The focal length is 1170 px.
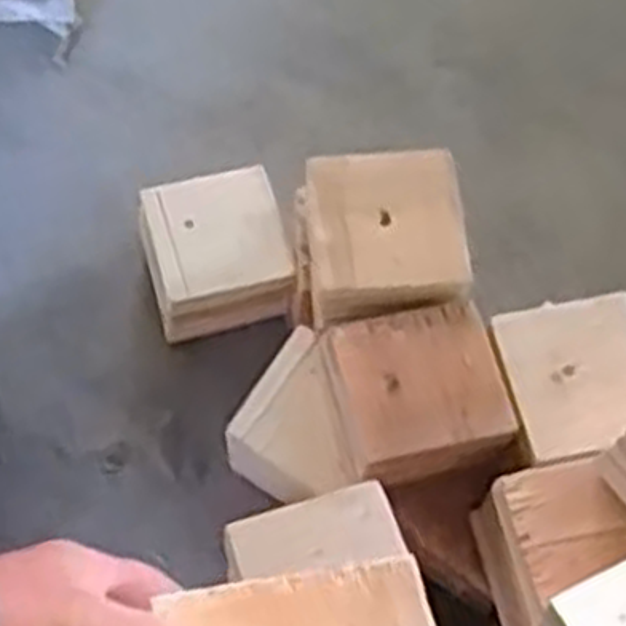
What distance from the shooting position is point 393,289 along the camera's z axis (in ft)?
2.38

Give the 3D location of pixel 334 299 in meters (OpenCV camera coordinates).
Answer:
(0.013, -0.009, 0.723)

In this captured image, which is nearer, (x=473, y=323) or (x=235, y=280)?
(x=473, y=323)

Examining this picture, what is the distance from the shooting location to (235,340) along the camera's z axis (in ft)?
2.86

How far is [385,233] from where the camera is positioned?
733mm

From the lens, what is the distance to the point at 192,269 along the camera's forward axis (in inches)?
32.38

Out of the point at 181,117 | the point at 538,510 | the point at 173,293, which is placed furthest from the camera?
the point at 181,117

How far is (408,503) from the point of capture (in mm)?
739

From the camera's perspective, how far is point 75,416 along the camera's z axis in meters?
0.86

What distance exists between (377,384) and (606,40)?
475 mm

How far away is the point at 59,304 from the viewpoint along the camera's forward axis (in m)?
0.86

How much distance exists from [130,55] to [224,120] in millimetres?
130

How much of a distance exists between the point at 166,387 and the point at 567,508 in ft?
1.07

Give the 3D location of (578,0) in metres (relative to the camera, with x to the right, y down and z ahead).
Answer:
(0.256, -0.302, 1.142)

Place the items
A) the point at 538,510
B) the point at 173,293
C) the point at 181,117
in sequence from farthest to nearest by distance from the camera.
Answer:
the point at 181,117, the point at 173,293, the point at 538,510

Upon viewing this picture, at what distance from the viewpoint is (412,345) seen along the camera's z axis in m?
0.72

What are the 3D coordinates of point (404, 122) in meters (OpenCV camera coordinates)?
(0.077, -0.160, 0.985)

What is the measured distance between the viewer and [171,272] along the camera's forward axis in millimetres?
815

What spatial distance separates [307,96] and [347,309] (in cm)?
30.5

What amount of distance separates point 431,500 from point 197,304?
21.2 centimetres

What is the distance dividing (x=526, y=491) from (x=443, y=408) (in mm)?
73

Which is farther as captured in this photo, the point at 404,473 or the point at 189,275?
the point at 189,275

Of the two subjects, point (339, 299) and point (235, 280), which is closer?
point (339, 299)
